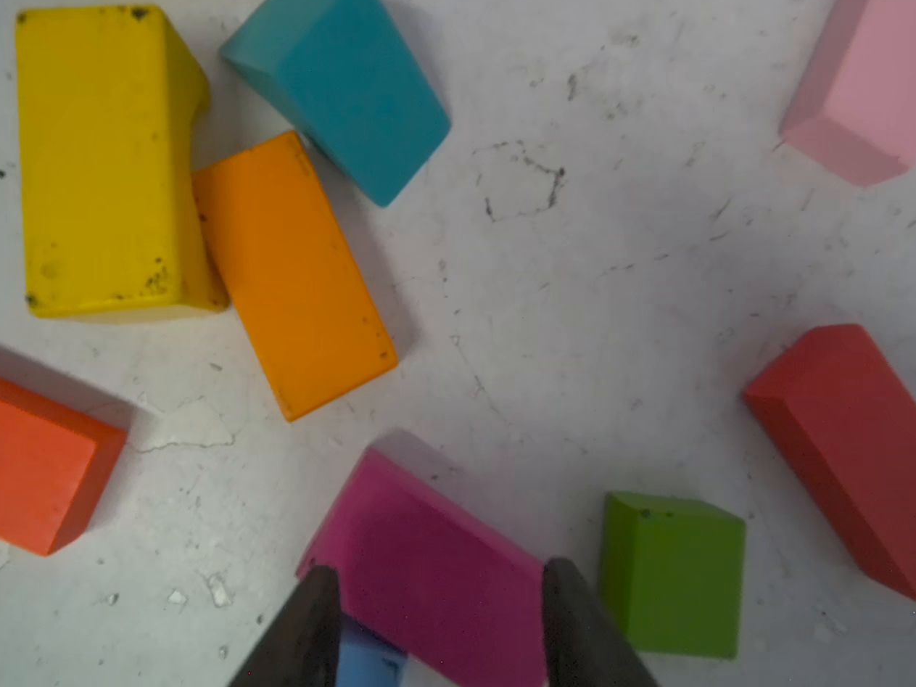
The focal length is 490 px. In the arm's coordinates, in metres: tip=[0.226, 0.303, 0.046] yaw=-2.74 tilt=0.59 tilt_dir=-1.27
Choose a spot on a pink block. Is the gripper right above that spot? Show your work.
Pink block: pixel (863, 111)
Spot straight below the gripper: (427, 556)
Gap right in the image ≈ 0.113 m
Gap up in the image ≈ 0.101 m
Image right, in the arm's axes = (cos(yaw), sin(yaw)) = (cos(-2.74), sin(-2.74)) = (-0.920, -0.391)
Image up, in the arm's axes = (-sin(yaw), cos(yaw)) = (0.391, -0.920)
Move = gap right * image right + gap up * image up = 0.113 * (-0.920, -0.391) + 0.101 * (0.391, -0.920) = (-0.064, -0.137) m
Target = tip + move = (0.226, 0.303) + (-0.064, -0.137) = (0.162, 0.166) m
Distance to move = sqrt((-0.064)^2 + (-0.137)^2) = 0.151 m
Lined up (within 0.02 m)? 0.151 >= 0.02, so no
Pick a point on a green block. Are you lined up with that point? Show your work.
Green block: pixel (674, 543)
Spot straight below the gripper: (427, 556)
Gap right in the image ≈ 0.057 m
Gap up in the image ≈ 0.001 m
Image right, in the arm's axes = (cos(yaw), sin(yaw)) = (cos(-2.74), sin(-2.74)) = (-0.920, -0.391)
Image up, in the arm's axes = (-sin(yaw), cos(yaw)) = (0.391, -0.920)
Move = gap right * image right + gap up * image up = 0.057 * (-0.920, -0.391) + 0.001 * (0.391, -0.920) = (-0.052, -0.023) m
Target = tip + move = (0.226, 0.303) + (-0.052, -0.023) = (0.174, 0.280) m
Distance to move = sqrt((-0.052)^2 + (-0.023)^2) = 0.057 m
Lined up (within 0.02 m)? 0.057 >= 0.02, so no
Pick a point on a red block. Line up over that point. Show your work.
Red block: pixel (830, 401)
Spot straight below the gripper: (427, 556)
Gap right in the image ≈ 0.100 m
Gap up in the image ≈ 0.030 m
Image right, in the arm's axes = (cos(yaw), sin(yaw)) = (cos(-2.74), sin(-2.74)) = (-0.920, -0.391)
Image up, in the arm's axes = (-sin(yaw), cos(yaw)) = (0.391, -0.920)
Move = gap right * image right + gap up * image up = 0.100 * (-0.920, -0.391) + 0.030 * (0.391, -0.920) = (-0.080, -0.067) m
Target = tip + move = (0.226, 0.303) + (-0.080, -0.067) = (0.146, 0.236) m
Distance to move = sqrt((-0.080)^2 + (-0.067)^2) = 0.104 m
Lined up before the move (within 0.02 m)? 0.104 >= 0.02, so no
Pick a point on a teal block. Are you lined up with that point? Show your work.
Teal block: pixel (322, 54)
Spot straight below the gripper: (427, 556)
Gap right in the image ≈ -0.024 m
Gap up in the image ≈ 0.102 m
Image right, in the arm's axes = (cos(yaw), sin(yaw)) = (cos(-2.74), sin(-2.74)) = (-0.920, -0.391)
Image up, in the arm's axes = (-sin(yaw), cos(yaw)) = (0.391, -0.920)
Move = gap right * image right + gap up * image up = -0.024 * (-0.920, -0.391) + 0.102 * (0.391, -0.920) = (0.062, -0.084) m
Target = tip + move = (0.226, 0.303) + (0.062, -0.084) = (0.288, 0.219) m
Distance to move = sqrt(0.062^2 + (-0.084)^2) = 0.104 m
Lined up (within 0.02 m)? 0.104 >= 0.02, so no
